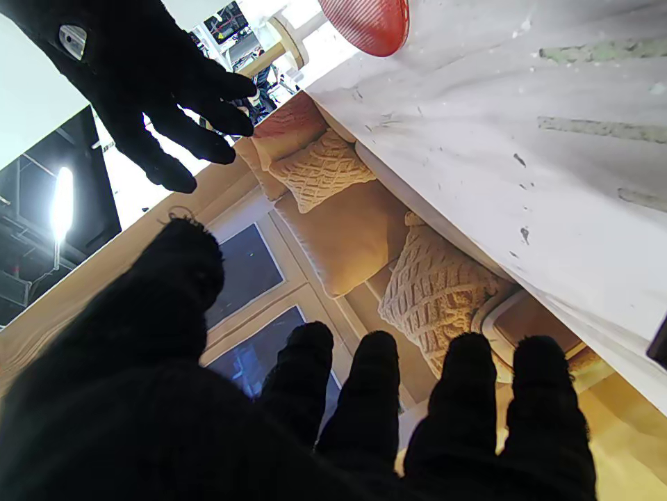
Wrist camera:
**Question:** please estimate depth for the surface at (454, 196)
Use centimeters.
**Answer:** 43.8 cm, roughly.

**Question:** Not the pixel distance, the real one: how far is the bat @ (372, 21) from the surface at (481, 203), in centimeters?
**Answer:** It comes to 19.6 cm.

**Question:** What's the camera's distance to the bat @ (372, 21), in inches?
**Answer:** About 12.3 in.

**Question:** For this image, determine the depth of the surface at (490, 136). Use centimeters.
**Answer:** The camera is 28.6 cm from the surface at (490, 136).

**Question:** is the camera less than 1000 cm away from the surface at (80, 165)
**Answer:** Yes

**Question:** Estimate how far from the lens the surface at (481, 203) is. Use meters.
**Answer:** 0.383 m from the camera.

